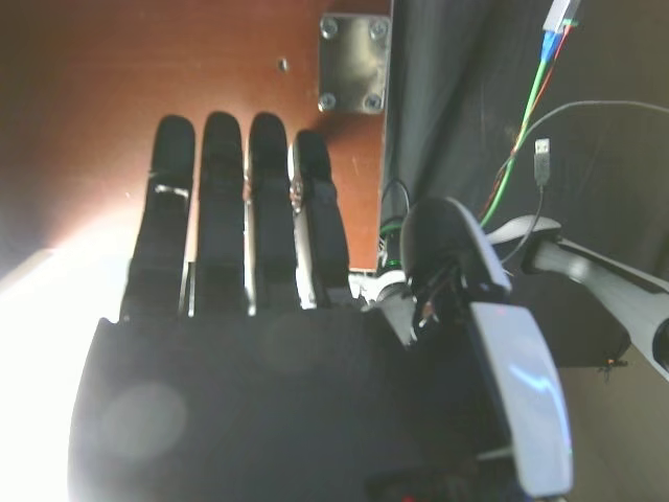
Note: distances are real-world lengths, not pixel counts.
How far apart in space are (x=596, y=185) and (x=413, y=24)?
54.1 cm

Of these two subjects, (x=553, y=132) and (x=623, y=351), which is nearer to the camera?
(x=553, y=132)

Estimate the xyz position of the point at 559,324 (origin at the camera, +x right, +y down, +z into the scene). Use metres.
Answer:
(0.660, 0.162, 0.961)

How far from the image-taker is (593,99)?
62.8 cm

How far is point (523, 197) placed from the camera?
744 millimetres

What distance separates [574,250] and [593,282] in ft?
0.188

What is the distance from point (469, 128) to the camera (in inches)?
26.09

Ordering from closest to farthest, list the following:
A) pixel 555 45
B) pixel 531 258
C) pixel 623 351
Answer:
pixel 555 45 → pixel 531 258 → pixel 623 351

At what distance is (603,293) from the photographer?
424 millimetres

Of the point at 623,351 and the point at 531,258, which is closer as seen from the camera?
the point at 531,258

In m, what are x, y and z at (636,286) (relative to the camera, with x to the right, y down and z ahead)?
(0.367, 0.020, 0.388)

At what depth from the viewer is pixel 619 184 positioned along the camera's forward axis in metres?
0.729

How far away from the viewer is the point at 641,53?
1.916ft

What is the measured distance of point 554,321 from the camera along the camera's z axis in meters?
0.954

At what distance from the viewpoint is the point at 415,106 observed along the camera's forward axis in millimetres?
645

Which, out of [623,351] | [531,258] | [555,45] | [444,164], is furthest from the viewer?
[623,351]

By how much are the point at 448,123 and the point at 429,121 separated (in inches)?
1.58

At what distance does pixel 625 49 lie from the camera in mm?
579

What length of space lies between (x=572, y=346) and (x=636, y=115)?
0.676 metres

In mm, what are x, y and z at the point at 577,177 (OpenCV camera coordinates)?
(538, -206, 719)

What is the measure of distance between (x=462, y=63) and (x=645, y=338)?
52.6cm

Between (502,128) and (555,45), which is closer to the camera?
(555,45)

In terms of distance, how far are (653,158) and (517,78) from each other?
0.390 m
